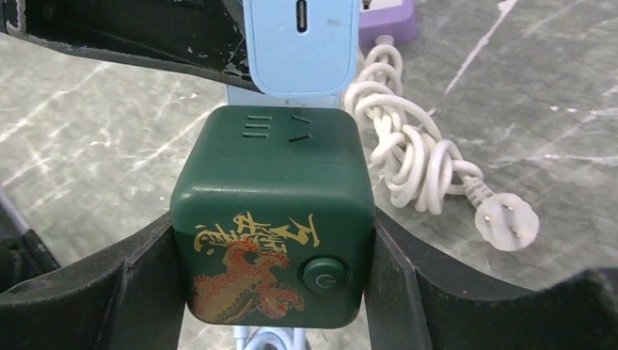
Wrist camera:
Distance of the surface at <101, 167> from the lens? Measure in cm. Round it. ~40cm
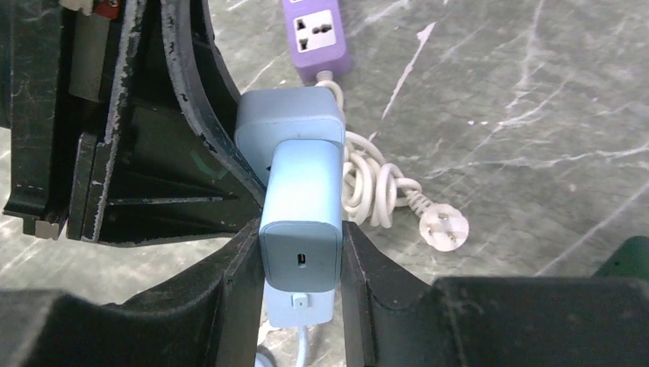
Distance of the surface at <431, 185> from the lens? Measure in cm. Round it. ~32cm
